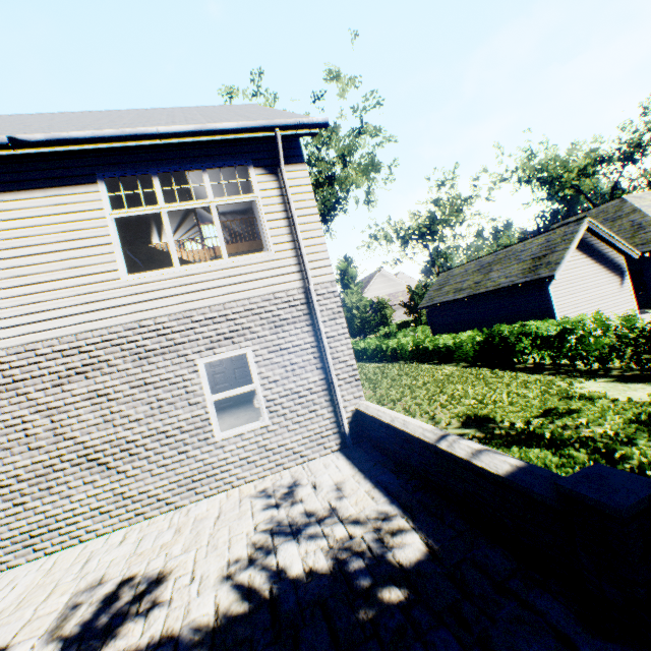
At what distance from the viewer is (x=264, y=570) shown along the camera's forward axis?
3.76 meters

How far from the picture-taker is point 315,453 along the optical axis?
22.0 feet

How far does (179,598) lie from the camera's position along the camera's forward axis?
143 inches

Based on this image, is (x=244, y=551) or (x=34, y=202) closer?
(x=244, y=551)

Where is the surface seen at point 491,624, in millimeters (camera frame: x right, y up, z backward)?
(1288, -2313, -2521)

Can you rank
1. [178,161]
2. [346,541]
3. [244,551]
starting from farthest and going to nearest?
[178,161]
[244,551]
[346,541]

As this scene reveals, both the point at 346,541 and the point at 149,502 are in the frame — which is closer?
the point at 346,541

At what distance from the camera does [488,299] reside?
18672mm

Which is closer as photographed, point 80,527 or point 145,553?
point 145,553

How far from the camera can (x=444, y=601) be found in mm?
2809

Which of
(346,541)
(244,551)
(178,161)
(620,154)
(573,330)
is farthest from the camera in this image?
(620,154)

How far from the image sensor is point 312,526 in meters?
4.38

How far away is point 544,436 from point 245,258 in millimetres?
6301

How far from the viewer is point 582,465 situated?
434 cm

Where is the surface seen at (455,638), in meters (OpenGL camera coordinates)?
(0.99, -2.39, -2.48)

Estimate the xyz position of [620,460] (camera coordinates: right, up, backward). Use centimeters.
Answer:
(405, -185, -446)

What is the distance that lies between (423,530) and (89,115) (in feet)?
43.7

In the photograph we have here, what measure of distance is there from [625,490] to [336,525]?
3193mm

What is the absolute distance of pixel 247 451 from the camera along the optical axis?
6.36m

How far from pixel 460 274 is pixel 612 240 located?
8.42 metres

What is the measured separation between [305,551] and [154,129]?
7230mm

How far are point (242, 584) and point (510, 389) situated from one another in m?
8.84

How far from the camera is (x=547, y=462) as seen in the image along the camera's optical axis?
444 centimetres
